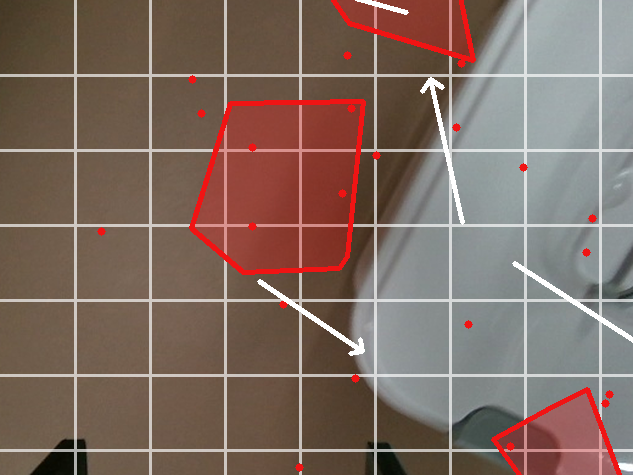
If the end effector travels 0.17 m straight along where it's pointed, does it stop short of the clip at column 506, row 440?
No
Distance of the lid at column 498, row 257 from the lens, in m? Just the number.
0.258
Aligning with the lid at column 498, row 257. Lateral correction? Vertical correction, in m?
right: 0.142, up: 0.063
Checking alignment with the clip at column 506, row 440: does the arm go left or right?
right
